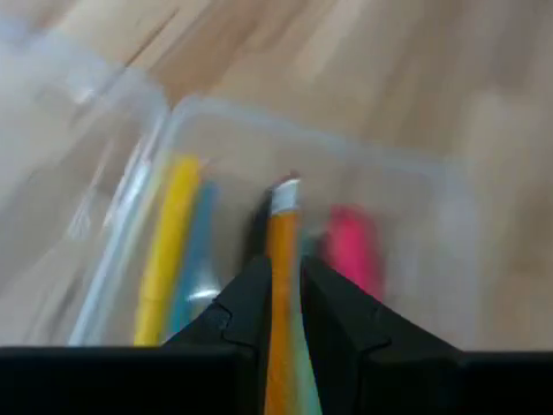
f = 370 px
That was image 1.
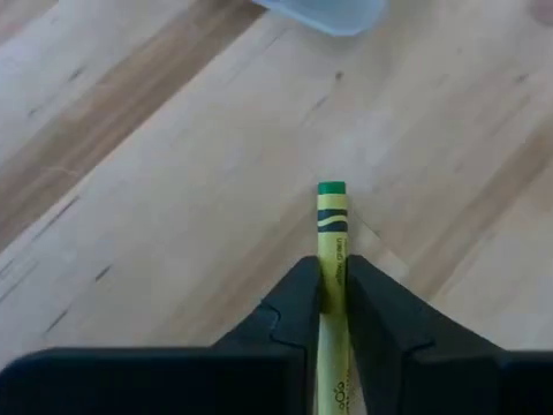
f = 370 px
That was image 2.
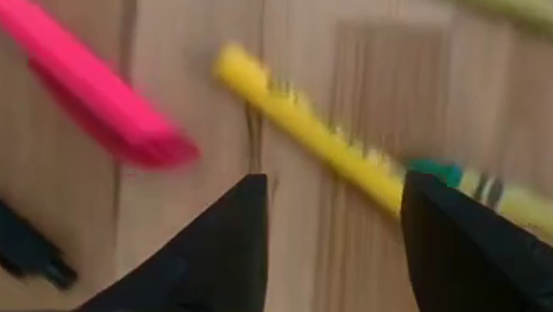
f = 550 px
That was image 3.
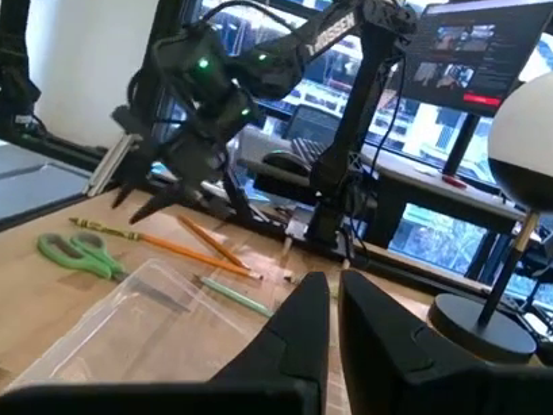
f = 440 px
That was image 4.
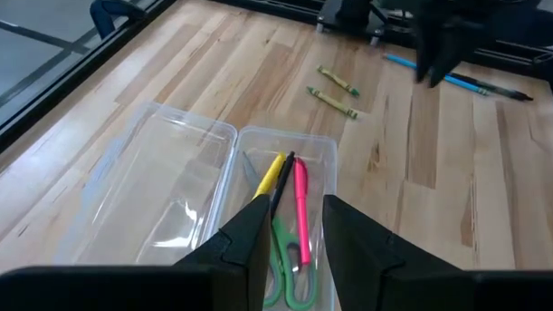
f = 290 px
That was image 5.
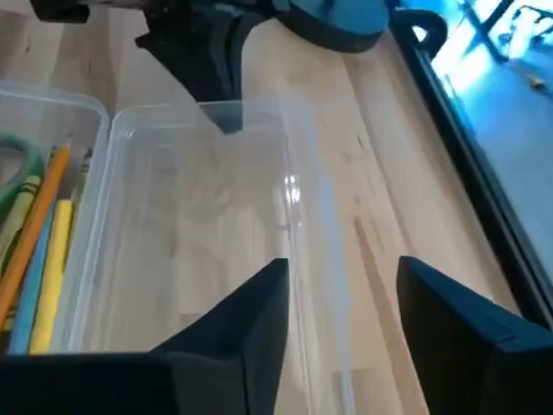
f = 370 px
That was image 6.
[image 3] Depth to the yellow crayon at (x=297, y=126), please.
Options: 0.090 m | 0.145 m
0.145 m
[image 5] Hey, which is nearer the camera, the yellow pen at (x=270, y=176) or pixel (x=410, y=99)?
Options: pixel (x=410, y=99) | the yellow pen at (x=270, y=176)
the yellow pen at (x=270, y=176)
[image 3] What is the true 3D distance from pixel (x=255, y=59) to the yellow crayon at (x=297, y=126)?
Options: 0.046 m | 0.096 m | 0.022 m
0.022 m
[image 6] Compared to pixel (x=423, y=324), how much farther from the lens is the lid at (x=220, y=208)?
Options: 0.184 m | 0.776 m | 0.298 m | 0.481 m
0.184 m
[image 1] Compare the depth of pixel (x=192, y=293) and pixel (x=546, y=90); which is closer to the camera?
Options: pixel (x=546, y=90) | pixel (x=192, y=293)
pixel (x=192, y=293)
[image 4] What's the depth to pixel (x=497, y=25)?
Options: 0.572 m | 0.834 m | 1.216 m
1.216 m
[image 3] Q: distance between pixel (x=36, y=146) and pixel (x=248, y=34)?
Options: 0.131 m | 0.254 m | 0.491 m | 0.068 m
0.068 m
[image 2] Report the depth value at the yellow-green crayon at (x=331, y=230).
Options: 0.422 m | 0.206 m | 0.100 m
0.100 m
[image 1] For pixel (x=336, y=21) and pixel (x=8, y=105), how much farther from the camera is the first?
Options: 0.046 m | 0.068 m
0.068 m
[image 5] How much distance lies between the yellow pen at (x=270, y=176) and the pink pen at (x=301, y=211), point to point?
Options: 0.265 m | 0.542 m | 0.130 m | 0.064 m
0.064 m
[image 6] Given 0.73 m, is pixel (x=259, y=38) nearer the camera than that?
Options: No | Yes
Yes
